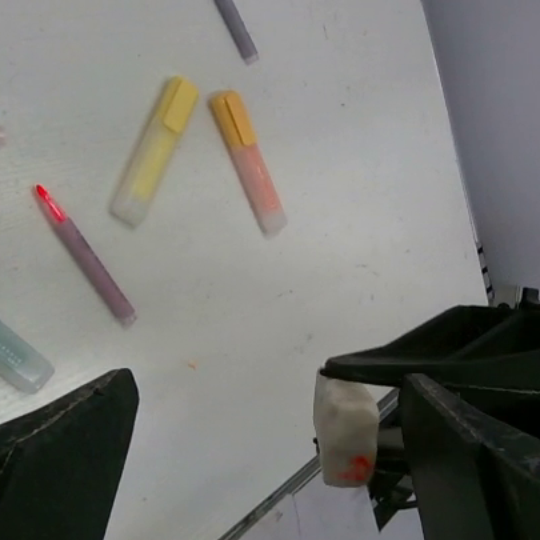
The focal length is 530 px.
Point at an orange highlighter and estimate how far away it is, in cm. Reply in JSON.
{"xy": [228, 107], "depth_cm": 41.1}
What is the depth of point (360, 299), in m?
0.541
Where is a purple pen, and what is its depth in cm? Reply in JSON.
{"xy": [64, 227], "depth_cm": 33.6}
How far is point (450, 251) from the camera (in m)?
0.656
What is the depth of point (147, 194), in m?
0.378
